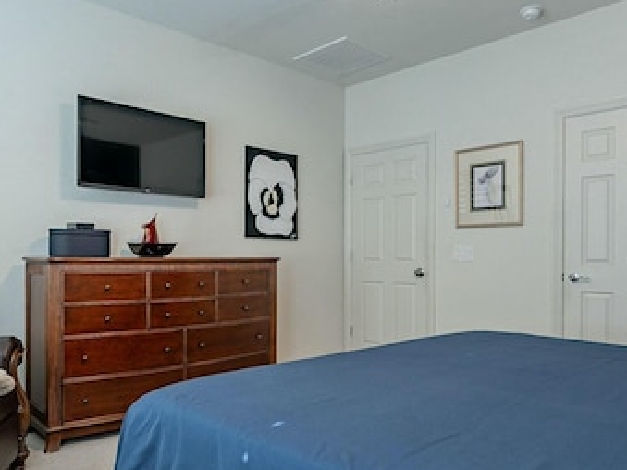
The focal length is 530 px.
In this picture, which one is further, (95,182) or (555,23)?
(555,23)

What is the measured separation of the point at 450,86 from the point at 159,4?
239 cm

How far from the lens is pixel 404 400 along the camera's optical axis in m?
1.35

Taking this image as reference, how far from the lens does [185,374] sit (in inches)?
129

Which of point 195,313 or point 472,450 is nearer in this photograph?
point 472,450

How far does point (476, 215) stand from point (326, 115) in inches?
66.9

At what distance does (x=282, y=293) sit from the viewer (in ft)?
15.1

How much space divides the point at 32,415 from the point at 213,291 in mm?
1336

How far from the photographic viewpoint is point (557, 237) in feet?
12.8

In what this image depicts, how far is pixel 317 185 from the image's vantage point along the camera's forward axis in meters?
4.96

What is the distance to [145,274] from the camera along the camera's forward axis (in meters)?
3.06

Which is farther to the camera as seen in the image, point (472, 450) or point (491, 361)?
point (491, 361)

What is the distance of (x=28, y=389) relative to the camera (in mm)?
3063

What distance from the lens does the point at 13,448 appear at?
2325 millimetres

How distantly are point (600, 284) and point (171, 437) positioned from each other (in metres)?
3.35

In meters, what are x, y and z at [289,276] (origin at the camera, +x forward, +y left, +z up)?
(4.67, 0.23, -0.38)

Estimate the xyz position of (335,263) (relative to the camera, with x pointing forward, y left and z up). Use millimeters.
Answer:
(5103, -194, -289)

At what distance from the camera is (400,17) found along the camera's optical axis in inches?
149

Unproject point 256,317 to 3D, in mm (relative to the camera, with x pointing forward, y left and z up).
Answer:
(3751, 426, -603)

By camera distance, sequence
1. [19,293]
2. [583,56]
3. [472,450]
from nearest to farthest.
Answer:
[472,450]
[19,293]
[583,56]

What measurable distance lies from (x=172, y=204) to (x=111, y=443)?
1.73 metres

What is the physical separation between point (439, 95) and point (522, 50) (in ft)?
2.28

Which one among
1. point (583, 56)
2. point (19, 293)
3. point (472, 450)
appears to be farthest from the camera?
point (583, 56)
